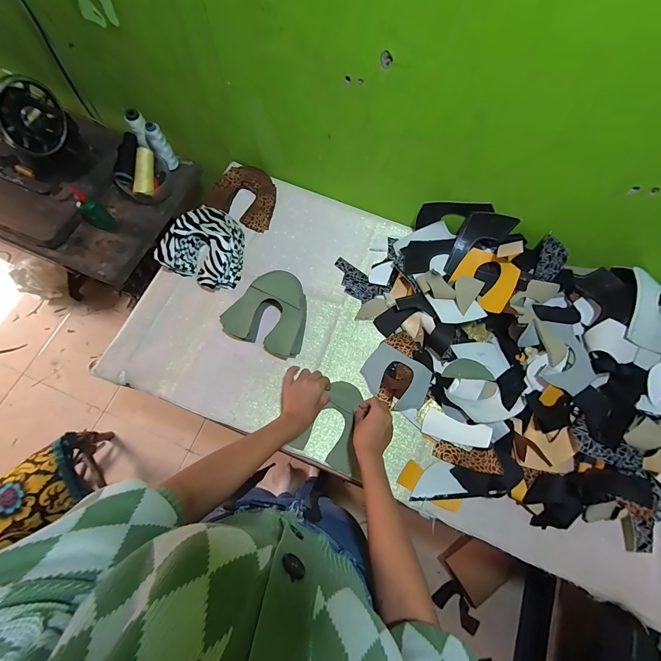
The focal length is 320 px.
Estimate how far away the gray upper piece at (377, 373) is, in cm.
66.9
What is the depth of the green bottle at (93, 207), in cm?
73.1
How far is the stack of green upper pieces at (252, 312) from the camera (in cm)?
69.0
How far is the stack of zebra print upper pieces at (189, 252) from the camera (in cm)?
72.8
